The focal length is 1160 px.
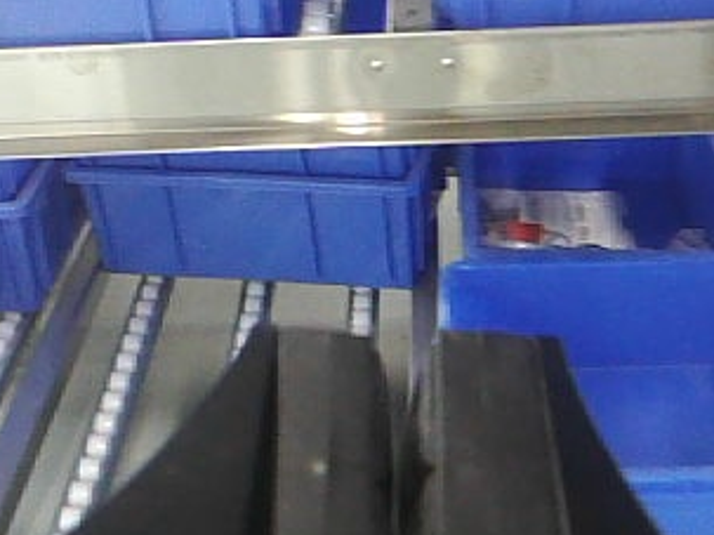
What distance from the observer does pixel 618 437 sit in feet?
4.12

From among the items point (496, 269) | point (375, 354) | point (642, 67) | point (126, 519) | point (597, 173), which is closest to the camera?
point (126, 519)

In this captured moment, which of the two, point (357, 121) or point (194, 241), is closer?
point (357, 121)

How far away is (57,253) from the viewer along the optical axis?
1472 millimetres

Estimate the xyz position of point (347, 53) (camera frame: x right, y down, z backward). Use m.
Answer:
(-0.008, -0.163, -0.882)

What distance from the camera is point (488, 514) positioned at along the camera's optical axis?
0.298ft

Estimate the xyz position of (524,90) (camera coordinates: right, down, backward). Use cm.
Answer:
(13.1, -13.9, -91.1)

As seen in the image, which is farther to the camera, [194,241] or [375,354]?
[194,241]

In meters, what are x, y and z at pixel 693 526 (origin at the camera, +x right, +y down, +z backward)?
(0.303, 0.232, -1.083)

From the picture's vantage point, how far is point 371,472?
0.10 m

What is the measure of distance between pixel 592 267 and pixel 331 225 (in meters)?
0.32

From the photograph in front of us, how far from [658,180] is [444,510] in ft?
5.16

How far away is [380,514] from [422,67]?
0.82 m

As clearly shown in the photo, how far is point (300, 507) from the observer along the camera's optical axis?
95 millimetres

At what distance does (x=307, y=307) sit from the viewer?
1.48 meters

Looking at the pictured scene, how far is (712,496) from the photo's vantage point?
1.06 meters

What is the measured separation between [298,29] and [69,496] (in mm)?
562

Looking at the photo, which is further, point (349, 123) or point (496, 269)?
point (496, 269)

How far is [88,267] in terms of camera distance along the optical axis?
1.50m

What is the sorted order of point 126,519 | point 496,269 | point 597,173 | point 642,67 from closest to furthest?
point 126,519 < point 642,67 < point 496,269 < point 597,173

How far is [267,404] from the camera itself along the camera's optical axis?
0.343ft

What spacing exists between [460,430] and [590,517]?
1.4 cm

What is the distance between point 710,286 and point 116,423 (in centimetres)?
66.8
